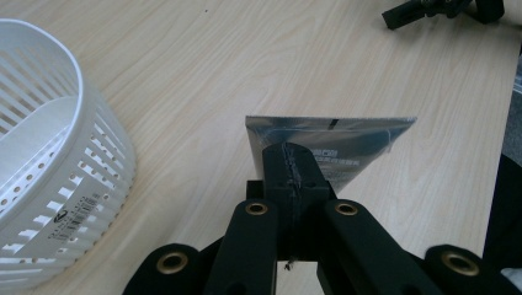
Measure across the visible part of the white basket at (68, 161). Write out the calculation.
Physical size ≈ 14.3 cm
Opposite edges: (67, 49), (67, 266)
Apparent size = 266 - 49 = 217 px
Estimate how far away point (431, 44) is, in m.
0.317
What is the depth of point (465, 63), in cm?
30.8
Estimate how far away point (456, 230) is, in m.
0.224
